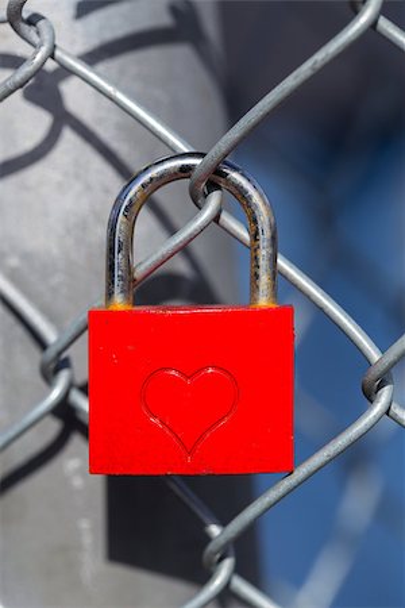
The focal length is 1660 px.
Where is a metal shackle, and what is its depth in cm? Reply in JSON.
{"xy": [182, 172], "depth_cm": 32.5}
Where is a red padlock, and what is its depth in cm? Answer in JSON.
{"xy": [192, 356], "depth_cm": 32.3}
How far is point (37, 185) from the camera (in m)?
0.36
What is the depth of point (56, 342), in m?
0.35
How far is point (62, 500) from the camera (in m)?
0.36
